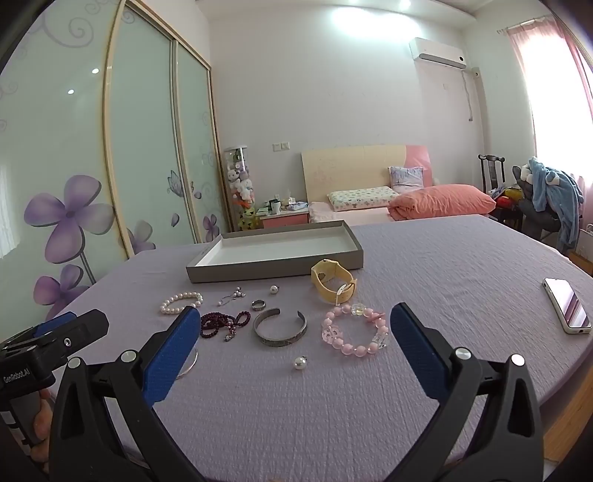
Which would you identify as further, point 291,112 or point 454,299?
point 291,112

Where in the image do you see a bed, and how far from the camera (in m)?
(407,204), 1.355 m

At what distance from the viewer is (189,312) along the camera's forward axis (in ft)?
0.320

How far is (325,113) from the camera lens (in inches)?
86.56

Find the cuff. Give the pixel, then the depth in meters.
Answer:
(280,327), 0.271 meters

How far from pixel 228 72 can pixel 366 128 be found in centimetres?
171.5

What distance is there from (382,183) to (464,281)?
7.486 feet

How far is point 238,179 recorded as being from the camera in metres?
2.221

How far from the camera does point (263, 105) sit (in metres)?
2.170

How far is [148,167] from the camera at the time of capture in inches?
44.37

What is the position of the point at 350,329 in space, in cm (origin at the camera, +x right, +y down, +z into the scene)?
(6.4, 10.5, 25.1)

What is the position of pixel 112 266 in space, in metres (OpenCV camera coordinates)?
(-0.799, 0.111, 0.756)

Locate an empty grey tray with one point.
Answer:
[208,272]

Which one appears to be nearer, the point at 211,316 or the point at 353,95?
the point at 211,316

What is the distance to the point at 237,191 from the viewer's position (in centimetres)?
226.4

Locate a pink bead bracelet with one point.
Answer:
(353,332)

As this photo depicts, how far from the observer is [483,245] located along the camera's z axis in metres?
0.381

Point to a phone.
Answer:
(567, 305)

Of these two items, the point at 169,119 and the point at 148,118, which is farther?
the point at 169,119

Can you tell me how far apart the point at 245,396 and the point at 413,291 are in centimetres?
26.0

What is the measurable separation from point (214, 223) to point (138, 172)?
3.580 ft

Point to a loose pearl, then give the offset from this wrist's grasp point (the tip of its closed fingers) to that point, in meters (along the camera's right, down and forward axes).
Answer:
(300,363), offset (0.003, 0.084, 0.073)

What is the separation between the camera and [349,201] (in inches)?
78.25
